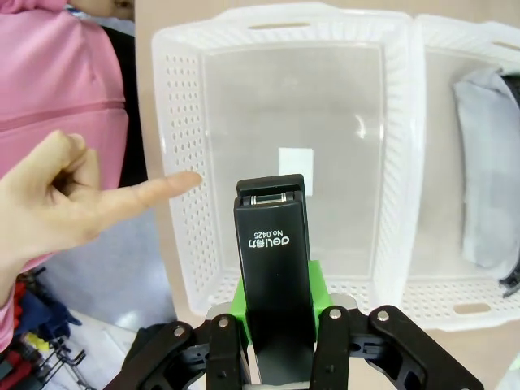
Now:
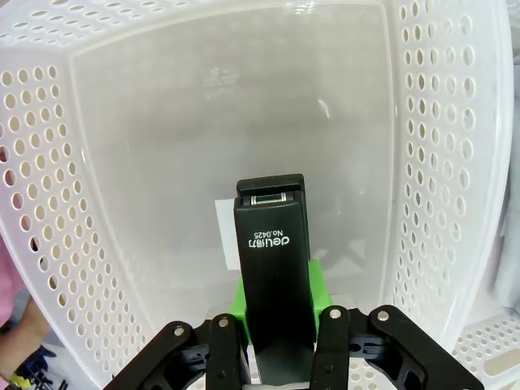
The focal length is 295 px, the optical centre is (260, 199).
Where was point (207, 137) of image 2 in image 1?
[279, 111]
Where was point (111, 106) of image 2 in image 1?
[226, 87]
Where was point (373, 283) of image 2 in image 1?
[368, 218]
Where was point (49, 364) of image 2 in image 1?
[72, 331]
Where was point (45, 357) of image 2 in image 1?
[69, 324]
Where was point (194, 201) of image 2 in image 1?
[266, 147]
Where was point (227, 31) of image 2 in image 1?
[295, 57]
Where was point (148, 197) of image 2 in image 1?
[239, 141]
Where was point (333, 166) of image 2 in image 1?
[346, 136]
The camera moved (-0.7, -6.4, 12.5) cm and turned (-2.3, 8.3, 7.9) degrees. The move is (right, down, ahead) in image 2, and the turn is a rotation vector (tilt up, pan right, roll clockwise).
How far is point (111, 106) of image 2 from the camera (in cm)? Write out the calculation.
Match in image 1: (226, 87)
Lens distortion: too large to triangulate
Depth ≈ 14.7 cm
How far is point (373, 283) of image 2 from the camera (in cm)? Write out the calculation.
Match in image 1: (368, 218)
Lens distortion: too large to triangulate
Depth ≈ 19.2 cm
